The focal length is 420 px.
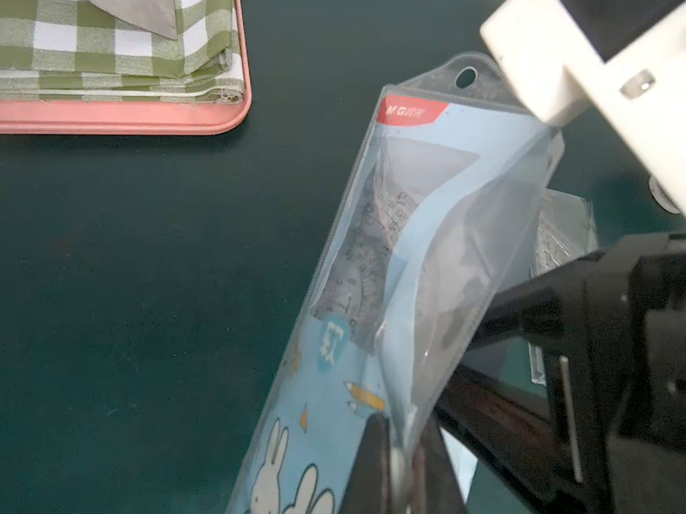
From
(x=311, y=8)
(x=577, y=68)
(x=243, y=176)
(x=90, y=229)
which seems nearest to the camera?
(x=577, y=68)

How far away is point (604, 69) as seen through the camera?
3.07 inches

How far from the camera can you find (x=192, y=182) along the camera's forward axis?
0.307m

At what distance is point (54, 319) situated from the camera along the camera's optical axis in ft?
0.862

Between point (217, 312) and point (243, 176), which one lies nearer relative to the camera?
point (217, 312)

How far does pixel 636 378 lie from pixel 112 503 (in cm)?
25.1

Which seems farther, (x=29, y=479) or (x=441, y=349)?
(x=29, y=479)

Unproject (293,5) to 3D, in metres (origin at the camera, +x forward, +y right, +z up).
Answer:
(0.388, -0.046, 0.226)

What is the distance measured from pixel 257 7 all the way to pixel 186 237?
0.717ft

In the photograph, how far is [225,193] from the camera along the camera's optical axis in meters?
0.310

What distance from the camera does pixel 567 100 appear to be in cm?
8.3

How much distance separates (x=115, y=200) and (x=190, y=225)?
0.047 m

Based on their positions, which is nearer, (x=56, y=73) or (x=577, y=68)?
(x=577, y=68)

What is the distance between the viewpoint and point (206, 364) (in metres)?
0.272

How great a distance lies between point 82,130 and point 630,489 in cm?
33.2

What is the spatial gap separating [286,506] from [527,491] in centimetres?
6.2

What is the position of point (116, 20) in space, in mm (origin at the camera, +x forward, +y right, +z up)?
(327, -171, 170)

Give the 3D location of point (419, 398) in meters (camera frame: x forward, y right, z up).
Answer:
(0.091, 0.017, -0.027)

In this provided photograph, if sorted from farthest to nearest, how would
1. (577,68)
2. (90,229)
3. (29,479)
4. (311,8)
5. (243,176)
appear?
(311,8)
(243,176)
(90,229)
(29,479)
(577,68)

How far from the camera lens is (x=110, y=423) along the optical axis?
25.3 centimetres

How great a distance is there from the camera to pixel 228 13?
0.317 meters

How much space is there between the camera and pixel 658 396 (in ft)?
0.249

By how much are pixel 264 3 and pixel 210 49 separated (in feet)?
0.337
